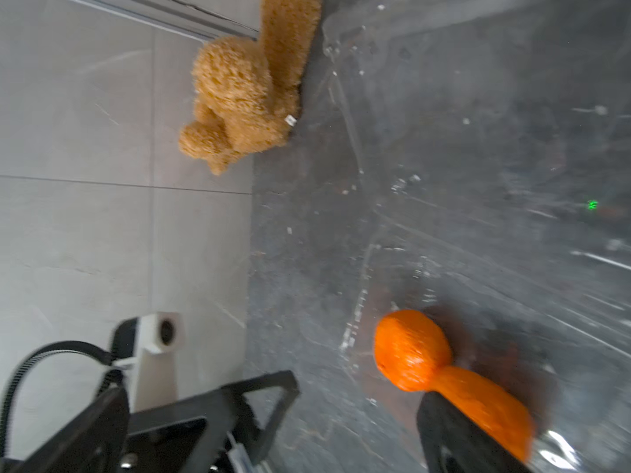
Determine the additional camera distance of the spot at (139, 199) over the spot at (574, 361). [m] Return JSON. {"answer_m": 0.308}
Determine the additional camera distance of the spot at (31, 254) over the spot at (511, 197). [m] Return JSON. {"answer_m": 0.200}
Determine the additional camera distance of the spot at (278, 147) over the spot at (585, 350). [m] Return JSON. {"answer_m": 0.278}
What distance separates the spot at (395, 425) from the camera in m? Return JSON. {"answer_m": 0.293}
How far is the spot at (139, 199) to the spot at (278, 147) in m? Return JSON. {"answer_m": 0.272}
